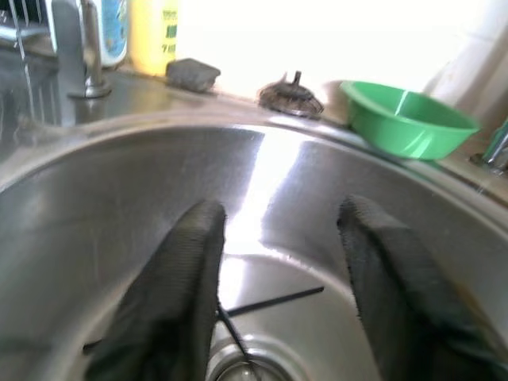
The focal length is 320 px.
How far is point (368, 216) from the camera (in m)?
0.082
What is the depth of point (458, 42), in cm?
35.8
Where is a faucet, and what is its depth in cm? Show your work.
Pixel: (75, 16)
Edge pixels: (57, 51), (98, 44)
Apparent size = sqrt((98 - 57)^2 + (51 - 44)^2) = 42 px
Physical size ≈ 3.2 cm
Distance from the camera = focal length * physical size / apparent size = 320 * 3.2 / 42 = 24.4 cm
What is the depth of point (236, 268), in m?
0.363
